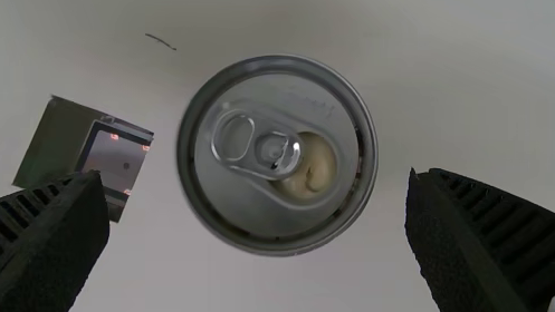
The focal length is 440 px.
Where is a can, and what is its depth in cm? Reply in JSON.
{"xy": [277, 143], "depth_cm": 26.3}
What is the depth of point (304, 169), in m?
0.264
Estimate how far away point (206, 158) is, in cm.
26.4
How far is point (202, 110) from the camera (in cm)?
26.9
